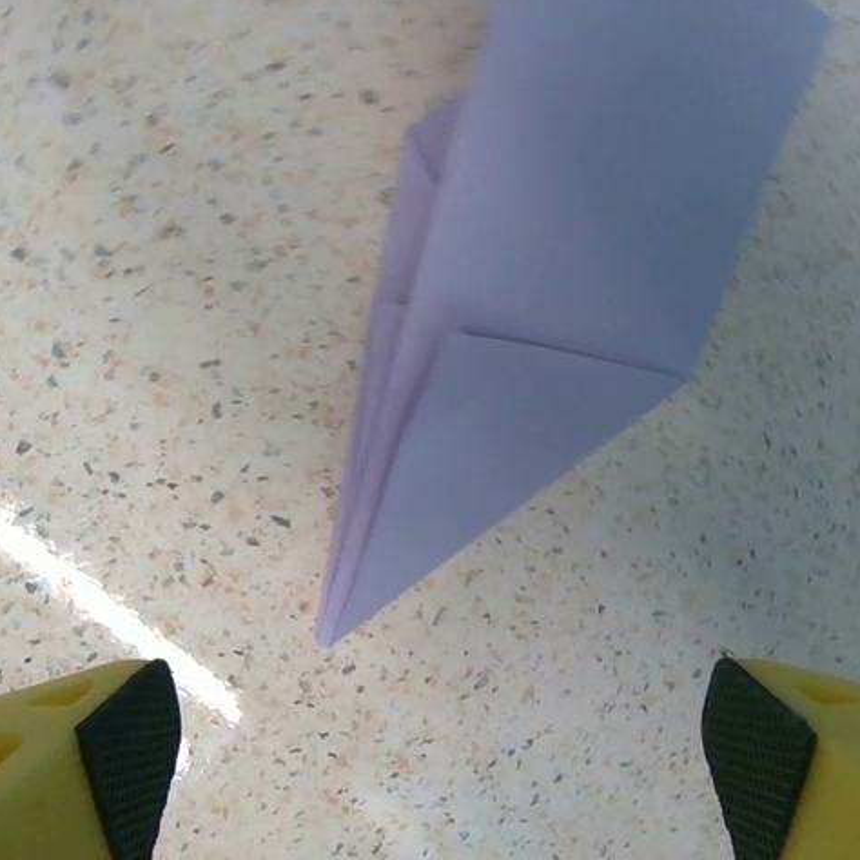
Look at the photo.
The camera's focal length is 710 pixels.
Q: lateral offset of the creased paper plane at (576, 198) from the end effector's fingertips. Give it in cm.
It's 3.8 cm to the right.
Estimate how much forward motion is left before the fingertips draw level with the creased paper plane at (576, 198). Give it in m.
0.134 m in the pointing direction.
